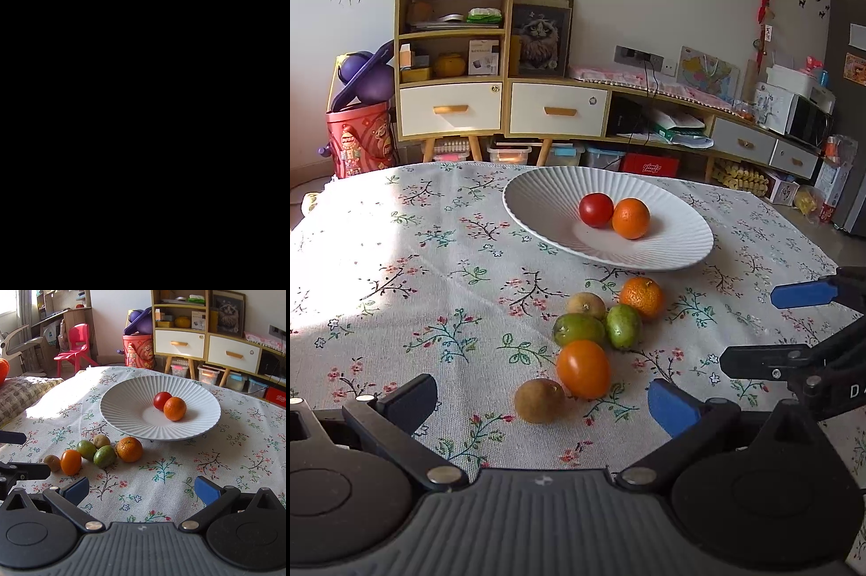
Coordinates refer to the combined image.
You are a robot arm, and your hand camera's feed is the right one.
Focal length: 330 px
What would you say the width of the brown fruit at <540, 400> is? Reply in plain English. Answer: I'd estimate 2.9 centimeters.
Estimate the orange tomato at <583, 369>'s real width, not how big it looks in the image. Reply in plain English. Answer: Probably around 3.2 centimeters.
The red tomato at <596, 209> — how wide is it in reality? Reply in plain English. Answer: Roughly 3.6 centimeters.
